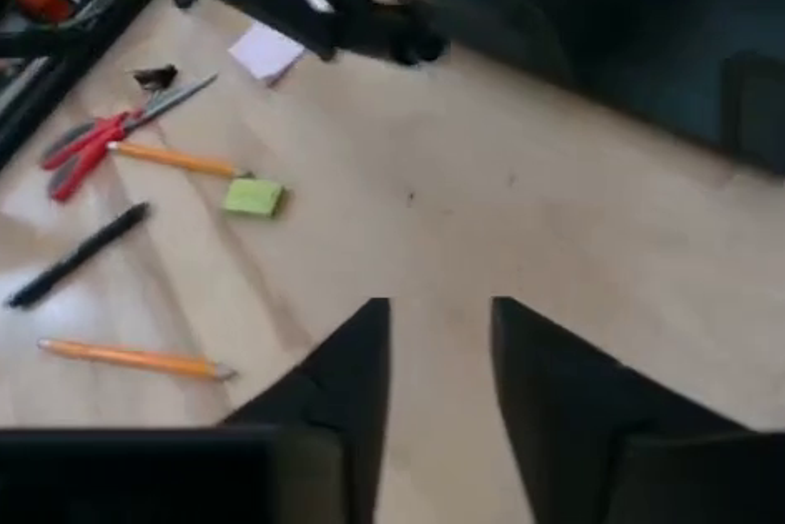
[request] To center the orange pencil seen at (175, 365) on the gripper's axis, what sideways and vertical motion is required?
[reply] 11.7 cm left and 10.4 cm down.
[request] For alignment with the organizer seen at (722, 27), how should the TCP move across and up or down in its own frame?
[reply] 11.4 cm right and 5.6 cm up.
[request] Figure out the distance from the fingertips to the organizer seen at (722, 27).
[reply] 17.2 cm.
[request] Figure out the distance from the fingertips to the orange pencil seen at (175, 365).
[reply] 20.5 cm.
